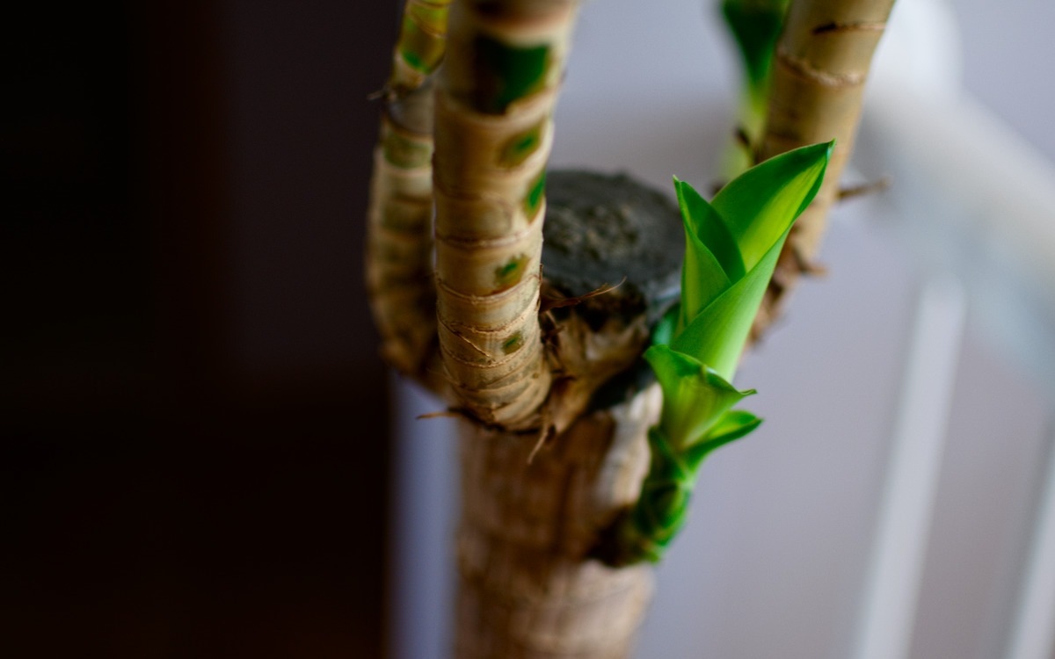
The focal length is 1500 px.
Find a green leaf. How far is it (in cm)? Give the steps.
Location: (753, 243)
Opposite edges: (693, 355), (790, 151)
Size in pixels = sqrt((790 - 693)^2 + (355 - 151)^2) = 226 px
Actual size ≈ 5.3 cm
Distance from the camera = focal length * actual size / size in pixels = 1500 * 5.3 / 226 = 35.2 cm
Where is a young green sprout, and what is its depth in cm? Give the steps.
Location: (712, 338)
Opposite edges: (629, 563), (772, 158)
Size in pixels = sqrt((772 - 629)^2 + (563 - 158)^2) = 430 px
Actual size ≈ 10.3 cm
Distance from the camera = focal length * actual size / size in pixels = 1500 * 10.3 / 430 = 35.9 cm
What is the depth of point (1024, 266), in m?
0.453
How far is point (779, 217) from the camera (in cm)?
34.8
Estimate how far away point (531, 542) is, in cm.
47.3
